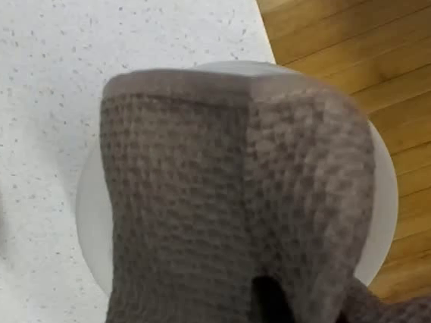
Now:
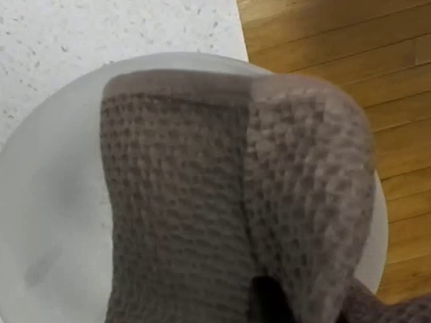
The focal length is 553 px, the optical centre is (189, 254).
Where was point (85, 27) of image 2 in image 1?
[139, 47]
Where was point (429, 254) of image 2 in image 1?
out of view
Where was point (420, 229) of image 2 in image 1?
out of view
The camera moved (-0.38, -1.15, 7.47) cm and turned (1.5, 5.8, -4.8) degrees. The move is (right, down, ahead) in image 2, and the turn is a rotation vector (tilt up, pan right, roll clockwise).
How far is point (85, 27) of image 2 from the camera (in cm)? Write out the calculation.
In image 1: (139, 47)
Lens distortion: small
Corrected for the turn = (139, 47) rotated by (-1.5, -5.8, 4.8) degrees = (100, 55)
Disparity in y = 55 − 27 = 28 px
Pixels from centre = 55 − 254 = -199 px
Depth = (focal length × move down − pixels from centre × move ahead) / disparity = (553 × (-1.15) − (-199) × 7.47) / 28 = (-635.95 − (-1486.53)) / 28 = 850.58 / 28 = 30.4 cm
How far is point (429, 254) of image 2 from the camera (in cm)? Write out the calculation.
In image 1: out of view, so can't triangulate
Depth ≈ 138.2 cm
